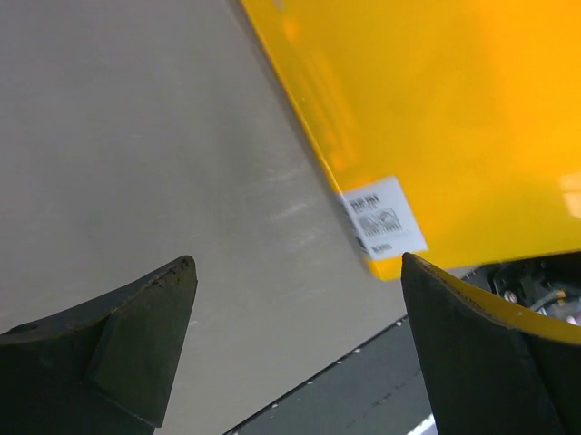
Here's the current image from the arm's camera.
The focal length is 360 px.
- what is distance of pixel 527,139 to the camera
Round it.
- 9 inches
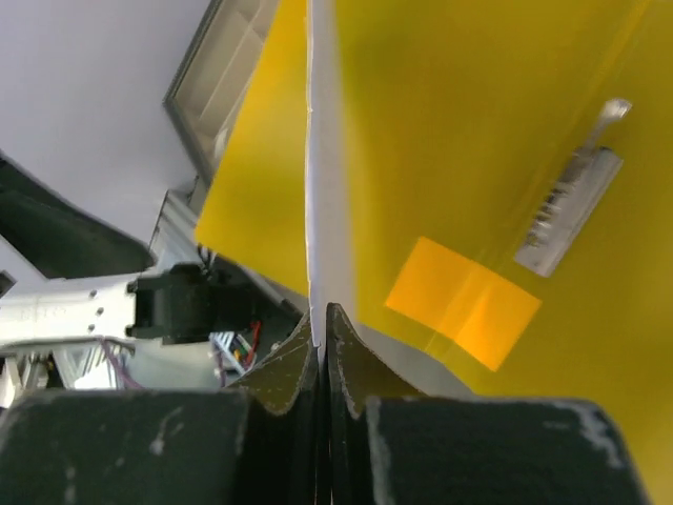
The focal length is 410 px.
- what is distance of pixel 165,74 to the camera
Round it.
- 25 inches
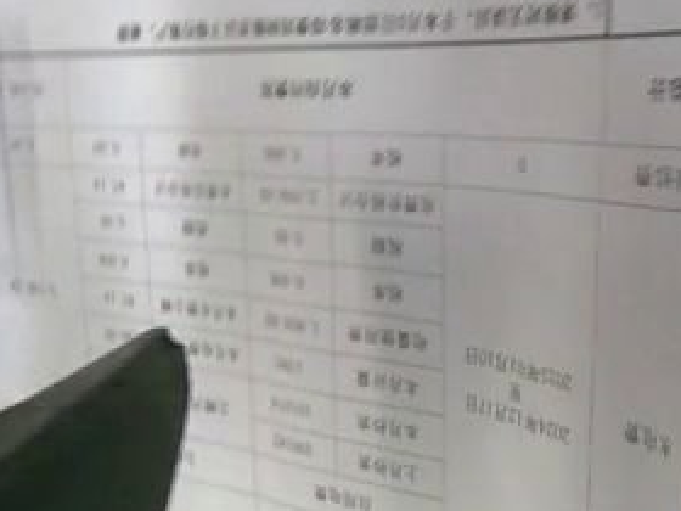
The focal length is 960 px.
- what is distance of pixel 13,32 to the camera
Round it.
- 10 inches
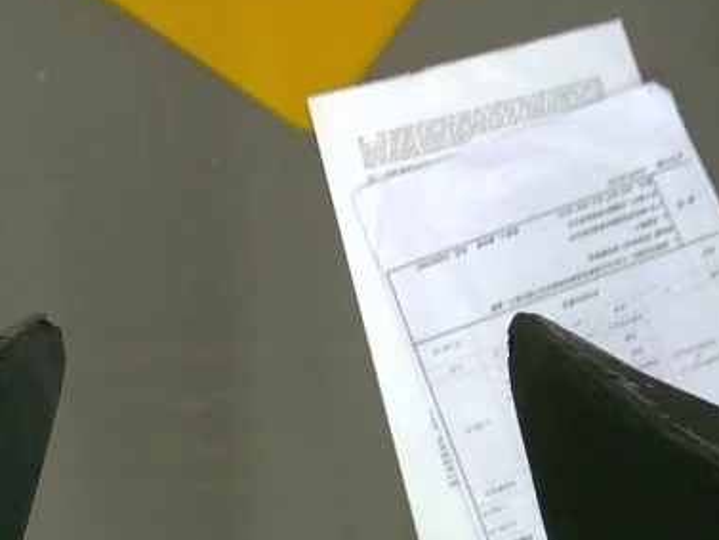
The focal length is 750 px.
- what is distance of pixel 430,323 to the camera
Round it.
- 19 inches
